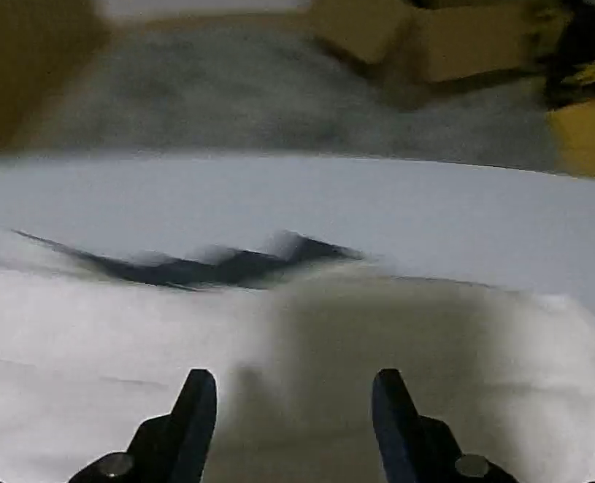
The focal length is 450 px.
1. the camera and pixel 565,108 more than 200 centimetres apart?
No.
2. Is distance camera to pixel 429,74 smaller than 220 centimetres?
Yes.
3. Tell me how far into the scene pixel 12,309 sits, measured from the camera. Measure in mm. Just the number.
199
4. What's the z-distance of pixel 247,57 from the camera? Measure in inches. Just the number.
45.9
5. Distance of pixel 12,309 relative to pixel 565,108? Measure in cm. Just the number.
126.0
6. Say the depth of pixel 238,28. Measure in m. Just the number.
1.301
